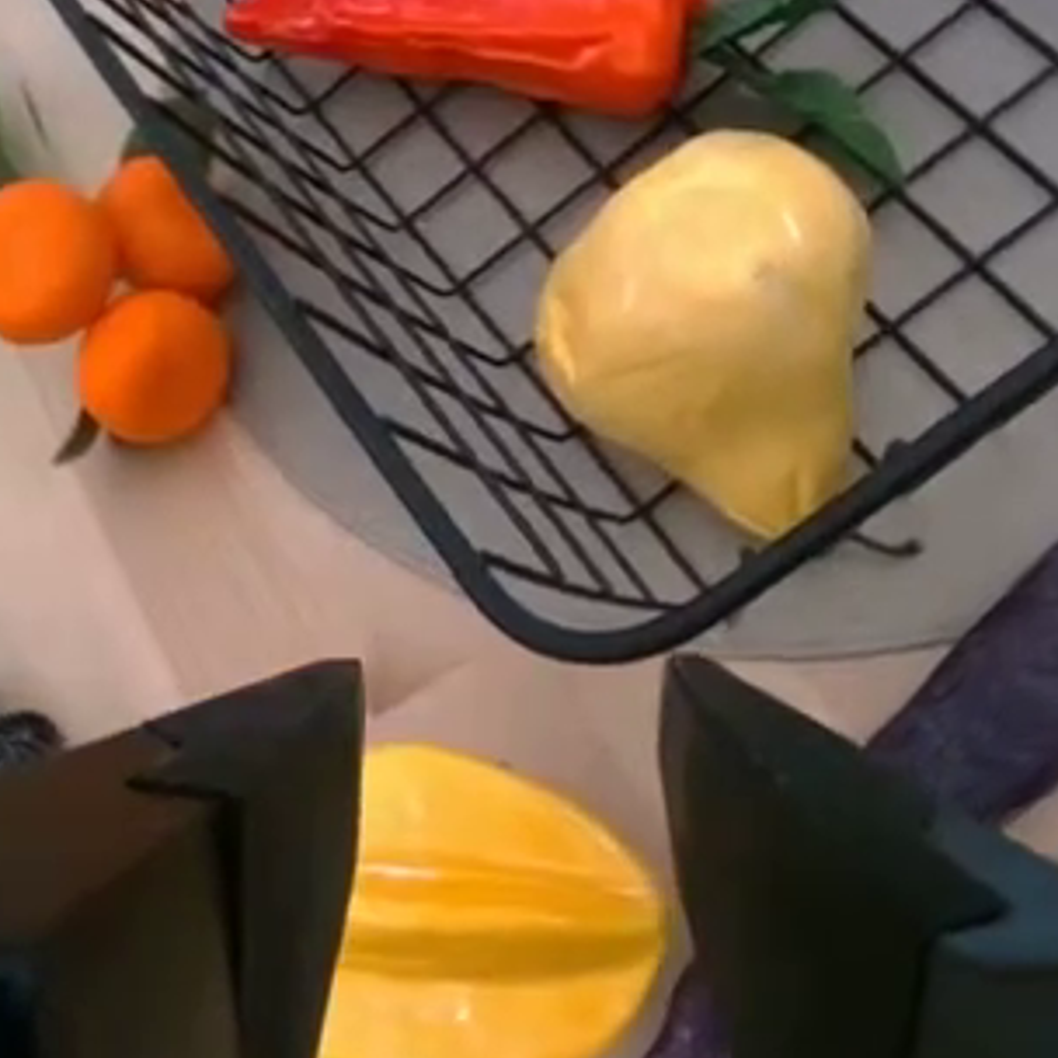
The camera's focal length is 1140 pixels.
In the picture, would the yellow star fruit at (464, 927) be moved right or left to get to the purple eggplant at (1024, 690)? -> right
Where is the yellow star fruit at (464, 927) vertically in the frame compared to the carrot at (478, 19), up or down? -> down
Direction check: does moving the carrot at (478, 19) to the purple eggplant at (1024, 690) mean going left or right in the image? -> right
